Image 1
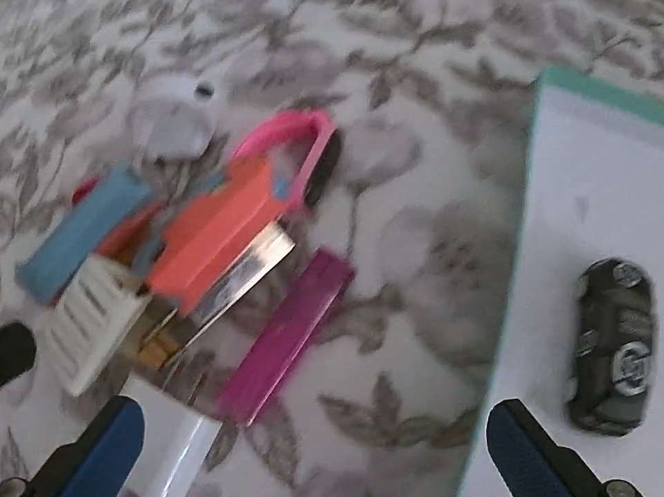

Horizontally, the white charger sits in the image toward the left.
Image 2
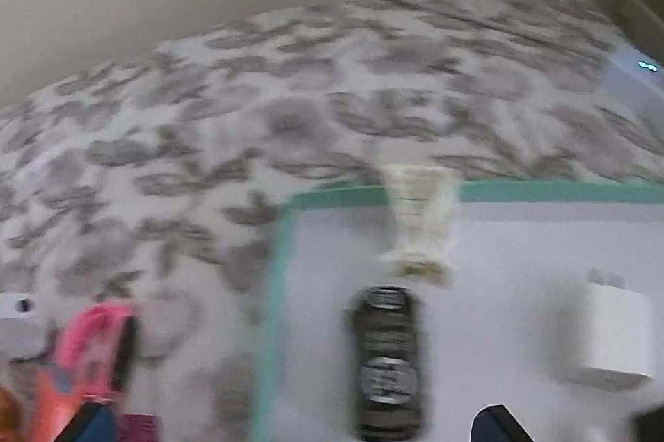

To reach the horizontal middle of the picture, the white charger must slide left.
